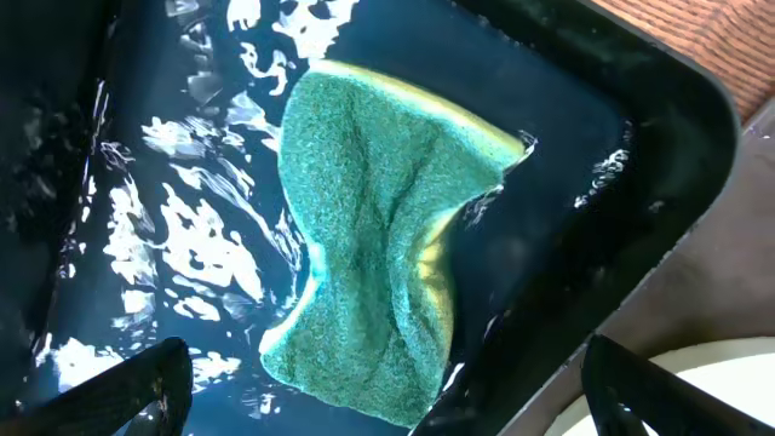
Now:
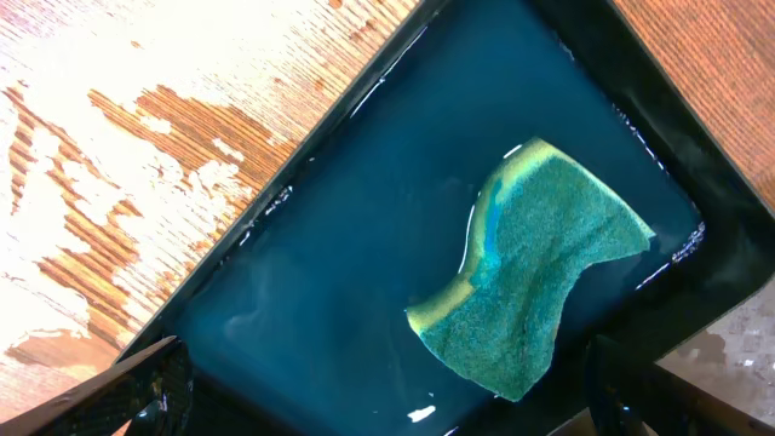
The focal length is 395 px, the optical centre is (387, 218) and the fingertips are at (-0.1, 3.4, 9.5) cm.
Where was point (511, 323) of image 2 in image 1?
[353, 324]
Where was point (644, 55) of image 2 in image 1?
out of view
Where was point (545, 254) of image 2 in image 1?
[357, 217]
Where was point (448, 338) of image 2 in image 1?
[295, 356]
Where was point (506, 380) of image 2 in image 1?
[393, 400]
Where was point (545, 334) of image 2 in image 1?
[409, 330]
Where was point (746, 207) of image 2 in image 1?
[648, 63]
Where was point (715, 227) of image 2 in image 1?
[644, 115]
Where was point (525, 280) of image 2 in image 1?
[340, 260]
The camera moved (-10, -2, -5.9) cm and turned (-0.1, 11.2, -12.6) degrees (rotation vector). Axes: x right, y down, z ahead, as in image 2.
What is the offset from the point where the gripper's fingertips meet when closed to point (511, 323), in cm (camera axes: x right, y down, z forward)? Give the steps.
In image 1: (353, 324)
Lens distortion: small
With the camera's turn undone = (353, 324) rotated by (0.1, -11.2, 12.6) degrees = (250, 309)
Shift in x = 250 − 511 = -261 px
Pixels from centre = 250 − 387 = -137 px
Depth = (focal length × move right − pixels from centre × move ahead) / shift = (395 × (-10) − (-137) × (-5.9)) / (-261) = (-3950 − 808.3) / (-261) = -4758.3 / (-261) = 18.2 cm
Right of the camera = (x − centre x) × depth / focal length = (511 − 387) × 18.2 / 395 = 5.7 cm
Down from the camera = (y − centre y) × depth / focal length = (323 − 218) × 18.2 / 395 = 4.8 cm
From the fingertips = (right, down, depth) − fingertips = (5.7, 4.8, 18.2) − (-0.1, 3.4, 9.5) = (5.8, 1.4, 8.7) cm
Between the fingers? no
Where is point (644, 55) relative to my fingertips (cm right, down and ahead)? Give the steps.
In image 1: out of view, so can't triangulate
Depth ≈ 13.5 cm
Right of the camera ≈ 8.9 cm
Down from the camera ≈ -5.7 cm
From the fingertips = (right, down, depth) − fingertips = (8.9, -5.7, 13.5) − (-0.1, 3.4, 9.5) = (9.0, -9.1, 4.0) cm
Between the fingers? no
